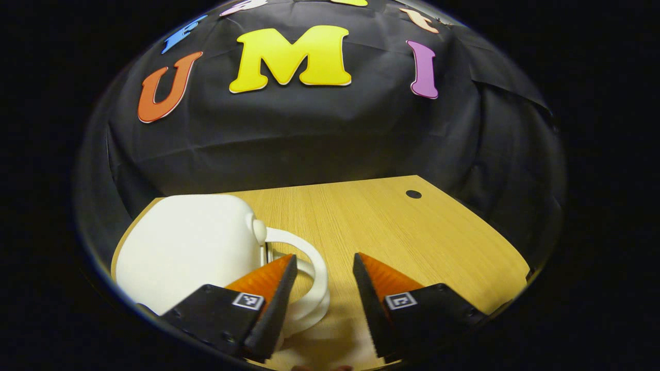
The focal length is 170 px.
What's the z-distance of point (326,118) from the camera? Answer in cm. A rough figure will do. 41
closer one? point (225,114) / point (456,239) point (456,239)
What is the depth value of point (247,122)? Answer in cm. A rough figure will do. 37
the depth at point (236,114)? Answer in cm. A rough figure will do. 35
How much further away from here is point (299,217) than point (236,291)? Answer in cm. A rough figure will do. 31
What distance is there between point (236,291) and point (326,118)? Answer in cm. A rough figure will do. 45
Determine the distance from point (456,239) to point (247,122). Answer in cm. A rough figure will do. 64
